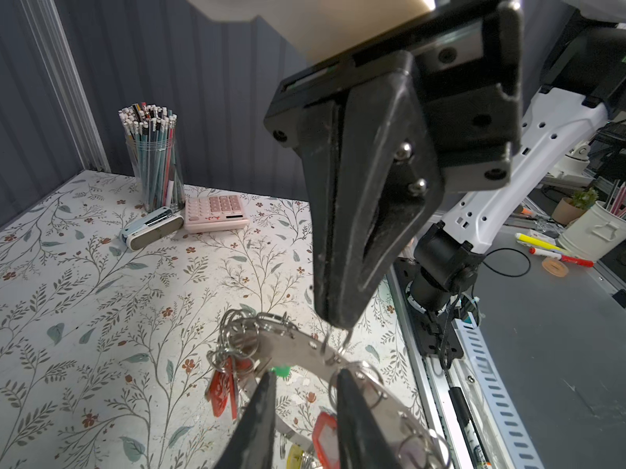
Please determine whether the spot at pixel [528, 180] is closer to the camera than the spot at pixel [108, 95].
Yes
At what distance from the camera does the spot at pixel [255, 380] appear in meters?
0.146 m
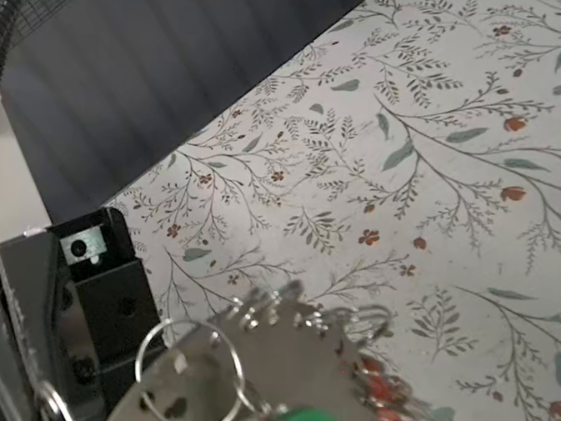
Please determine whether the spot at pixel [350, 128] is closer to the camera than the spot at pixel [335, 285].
No
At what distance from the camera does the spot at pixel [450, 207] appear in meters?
0.563 m
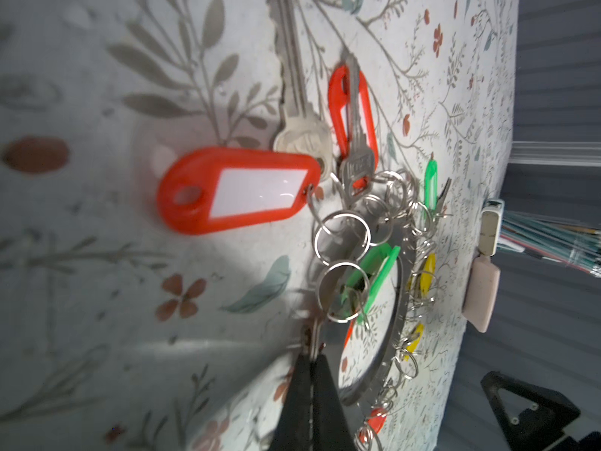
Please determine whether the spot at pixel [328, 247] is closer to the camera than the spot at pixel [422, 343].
Yes
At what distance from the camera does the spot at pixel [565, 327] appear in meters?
0.524 m
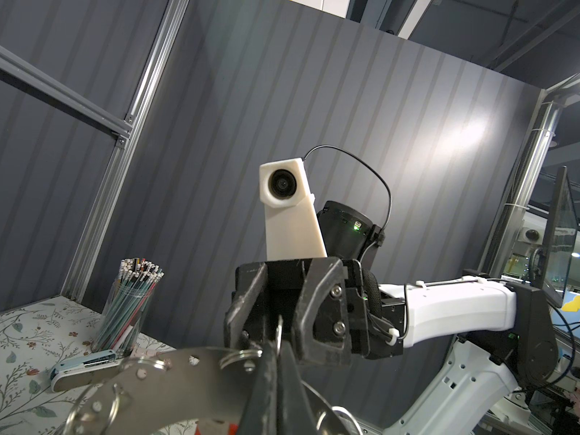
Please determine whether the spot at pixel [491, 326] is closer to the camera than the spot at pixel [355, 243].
No
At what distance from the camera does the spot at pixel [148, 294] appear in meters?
0.518 m
